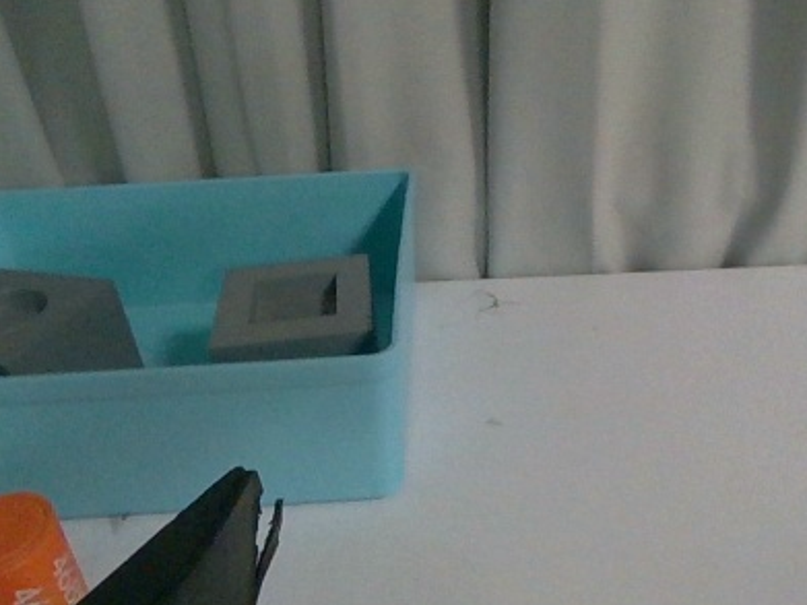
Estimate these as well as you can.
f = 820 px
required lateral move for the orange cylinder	left
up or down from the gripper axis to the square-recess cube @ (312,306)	down
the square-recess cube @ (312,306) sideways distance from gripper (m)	left 0.118
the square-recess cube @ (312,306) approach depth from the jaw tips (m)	0.345
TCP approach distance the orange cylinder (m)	0.149
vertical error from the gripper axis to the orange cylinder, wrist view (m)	down 0.187
